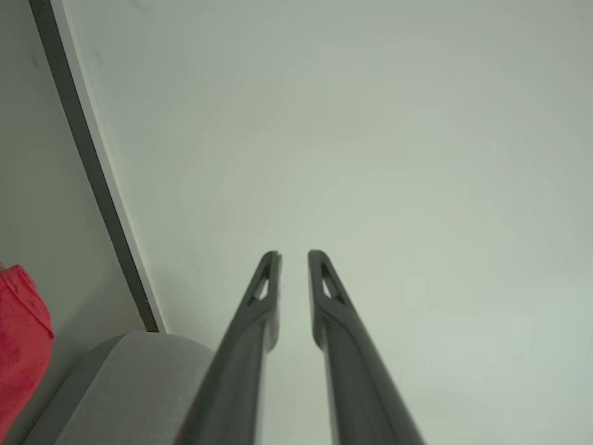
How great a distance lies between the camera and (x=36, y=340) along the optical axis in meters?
0.36

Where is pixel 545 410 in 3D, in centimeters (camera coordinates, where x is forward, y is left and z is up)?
(105.7, -92.3, -69.4)

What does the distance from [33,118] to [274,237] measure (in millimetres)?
527

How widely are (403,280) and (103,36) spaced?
831mm

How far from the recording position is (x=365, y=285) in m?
0.80

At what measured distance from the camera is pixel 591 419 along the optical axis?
109.2 centimetres

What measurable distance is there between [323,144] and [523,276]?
610 millimetres

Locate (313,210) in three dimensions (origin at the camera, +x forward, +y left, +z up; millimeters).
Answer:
(689, -39, 27)

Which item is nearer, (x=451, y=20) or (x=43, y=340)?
(x=43, y=340)

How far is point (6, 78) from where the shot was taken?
1.526 ft

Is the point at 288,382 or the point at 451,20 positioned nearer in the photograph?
the point at 451,20

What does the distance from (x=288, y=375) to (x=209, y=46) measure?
3.246 feet

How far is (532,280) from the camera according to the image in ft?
2.48

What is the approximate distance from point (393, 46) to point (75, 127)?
639mm

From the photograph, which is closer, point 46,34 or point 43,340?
point 43,340

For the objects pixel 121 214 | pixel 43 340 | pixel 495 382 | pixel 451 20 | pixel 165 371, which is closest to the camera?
pixel 43 340

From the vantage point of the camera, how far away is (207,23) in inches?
20.10

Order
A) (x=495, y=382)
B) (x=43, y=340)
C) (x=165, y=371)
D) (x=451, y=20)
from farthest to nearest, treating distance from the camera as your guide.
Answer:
(x=495, y=382), (x=165, y=371), (x=451, y=20), (x=43, y=340)

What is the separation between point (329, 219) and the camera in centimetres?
69.9

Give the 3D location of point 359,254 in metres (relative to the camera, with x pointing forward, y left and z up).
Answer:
(0.747, -0.155, -0.081)

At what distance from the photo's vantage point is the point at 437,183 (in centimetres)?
64.4

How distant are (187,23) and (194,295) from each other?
0.65m

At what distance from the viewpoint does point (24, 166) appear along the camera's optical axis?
50.7 cm
